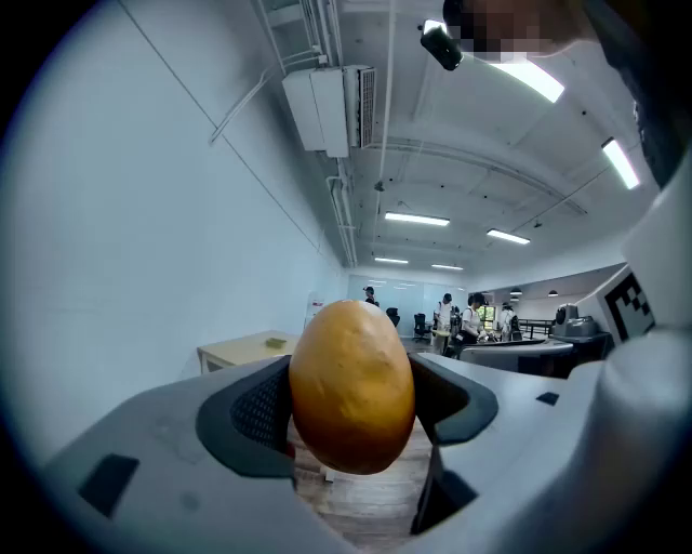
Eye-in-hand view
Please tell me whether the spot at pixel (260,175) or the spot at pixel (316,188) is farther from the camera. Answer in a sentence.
Ranking the spot at pixel (260,175) and the spot at pixel (316,188) by depth, the farther comes out as the spot at pixel (316,188).
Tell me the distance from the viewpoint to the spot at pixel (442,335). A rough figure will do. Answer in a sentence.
From the lens, the spot at pixel (442,335) is about 3.0 metres away.
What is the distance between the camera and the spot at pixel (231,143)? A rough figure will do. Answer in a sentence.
The z-distance from the camera to the spot at pixel (231,143) is 0.8 metres.
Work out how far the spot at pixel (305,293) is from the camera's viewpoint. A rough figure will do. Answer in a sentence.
The spot at pixel (305,293) sits 2.7 metres from the camera.
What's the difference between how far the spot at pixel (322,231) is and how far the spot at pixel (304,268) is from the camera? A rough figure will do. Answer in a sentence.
Compared with the spot at pixel (304,268), the spot at pixel (322,231) is farther from the lens by 0.7 metres.
